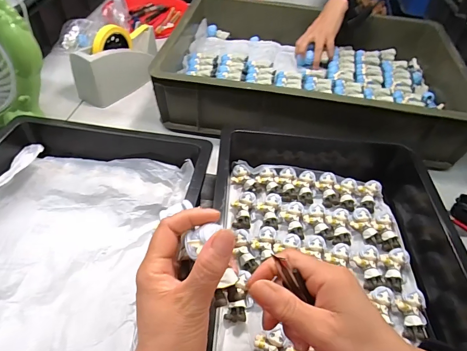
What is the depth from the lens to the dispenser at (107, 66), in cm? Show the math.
Opposite edges: (69, 53), (156, 53)
True size parallel to the image plane: about 18.1 cm
Size in the image = 156 - 69 = 87 px
Focal length: about 320 px
Depth = focal length * true size / size in the image = 320 * 18.1 / 87 = 66.6 cm
